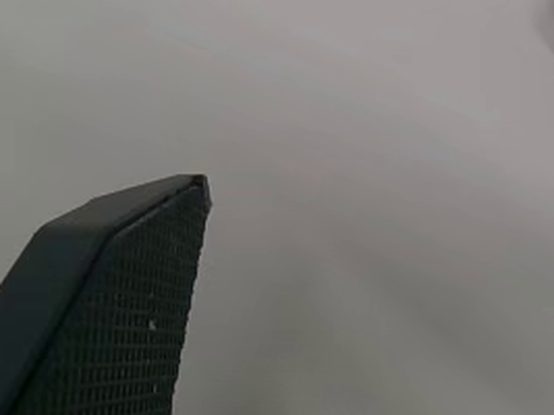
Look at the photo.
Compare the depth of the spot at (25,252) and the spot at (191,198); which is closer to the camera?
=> The spot at (25,252).
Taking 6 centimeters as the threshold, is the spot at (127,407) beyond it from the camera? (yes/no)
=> Yes.
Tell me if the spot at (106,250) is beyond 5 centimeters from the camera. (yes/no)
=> Yes.
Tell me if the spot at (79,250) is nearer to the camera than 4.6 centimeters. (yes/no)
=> No.
